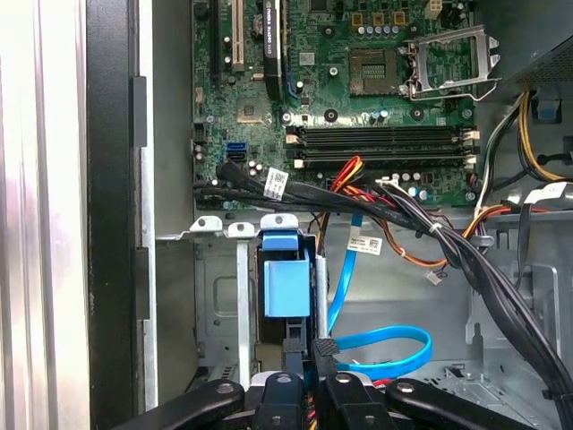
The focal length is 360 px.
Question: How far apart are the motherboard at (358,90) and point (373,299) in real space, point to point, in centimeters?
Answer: 18.6 centimeters.

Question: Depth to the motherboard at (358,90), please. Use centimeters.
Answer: 30.7 centimeters.

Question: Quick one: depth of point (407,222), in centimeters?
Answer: 25.1 centimeters.

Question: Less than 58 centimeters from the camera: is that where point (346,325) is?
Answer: Yes.

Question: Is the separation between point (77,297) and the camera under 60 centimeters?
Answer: Yes.

